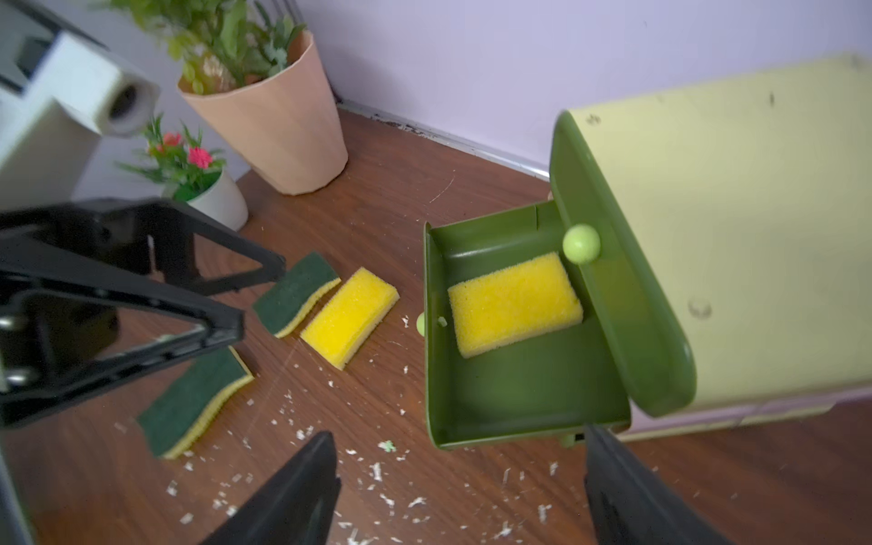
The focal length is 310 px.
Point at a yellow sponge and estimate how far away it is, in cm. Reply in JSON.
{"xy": [516, 303], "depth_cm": 29.8}
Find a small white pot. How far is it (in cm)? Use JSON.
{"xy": [219, 203], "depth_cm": 49.8}
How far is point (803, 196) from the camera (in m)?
0.157
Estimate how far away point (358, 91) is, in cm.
61.9
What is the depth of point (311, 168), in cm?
55.0
